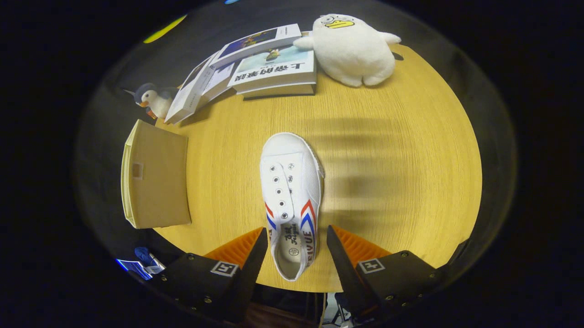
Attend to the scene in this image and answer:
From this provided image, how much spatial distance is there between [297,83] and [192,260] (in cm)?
29.1

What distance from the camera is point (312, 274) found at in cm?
22.1

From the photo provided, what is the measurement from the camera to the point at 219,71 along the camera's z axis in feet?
0.838

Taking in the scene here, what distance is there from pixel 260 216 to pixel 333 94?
295mm

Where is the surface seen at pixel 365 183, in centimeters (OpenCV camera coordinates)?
(10.7, 2.4, 21.8)

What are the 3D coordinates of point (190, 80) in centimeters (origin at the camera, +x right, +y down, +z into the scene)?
(-30.7, -29.5, 26.5)

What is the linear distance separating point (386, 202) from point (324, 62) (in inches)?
11.08

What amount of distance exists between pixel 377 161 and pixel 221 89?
364mm

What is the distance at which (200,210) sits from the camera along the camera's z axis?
0.298 m

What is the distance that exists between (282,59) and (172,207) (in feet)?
1.409

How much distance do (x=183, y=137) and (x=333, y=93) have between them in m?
0.397

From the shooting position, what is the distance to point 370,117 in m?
0.223

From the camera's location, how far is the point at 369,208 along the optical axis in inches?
8.35

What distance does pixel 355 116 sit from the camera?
0.753ft

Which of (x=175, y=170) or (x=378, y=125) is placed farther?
(x=175, y=170)

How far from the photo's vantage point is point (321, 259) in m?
0.221

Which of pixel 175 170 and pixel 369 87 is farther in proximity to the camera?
pixel 175 170

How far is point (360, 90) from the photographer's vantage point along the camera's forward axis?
0.230m

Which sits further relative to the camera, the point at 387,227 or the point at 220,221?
the point at 220,221

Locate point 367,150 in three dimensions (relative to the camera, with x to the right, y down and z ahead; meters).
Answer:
(0.112, -0.036, 0.221)

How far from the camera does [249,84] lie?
22.1 cm
